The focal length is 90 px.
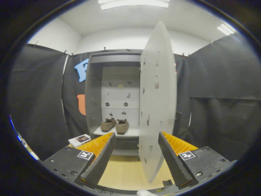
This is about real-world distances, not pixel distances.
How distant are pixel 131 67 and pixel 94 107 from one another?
541 mm

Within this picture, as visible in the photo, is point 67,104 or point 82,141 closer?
point 82,141

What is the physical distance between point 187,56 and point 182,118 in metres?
1.070

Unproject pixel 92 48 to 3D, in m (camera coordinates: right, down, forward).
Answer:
(-0.625, -0.909, 1.124)

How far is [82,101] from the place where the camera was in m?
0.998

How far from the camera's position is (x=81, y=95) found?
100.3cm

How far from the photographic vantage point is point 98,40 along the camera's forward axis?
113.3 cm

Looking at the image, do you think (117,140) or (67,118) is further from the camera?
(67,118)

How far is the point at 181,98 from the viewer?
105.1 centimetres

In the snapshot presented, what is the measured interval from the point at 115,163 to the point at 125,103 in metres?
0.626

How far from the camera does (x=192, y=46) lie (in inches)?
40.64

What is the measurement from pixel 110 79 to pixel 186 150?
2.748ft

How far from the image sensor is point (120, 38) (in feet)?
3.669

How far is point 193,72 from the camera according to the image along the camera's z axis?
37.77 inches

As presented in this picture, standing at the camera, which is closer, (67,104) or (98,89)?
(98,89)

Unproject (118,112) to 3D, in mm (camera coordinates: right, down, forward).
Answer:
(-111, 157, 813)

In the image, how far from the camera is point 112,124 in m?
0.677
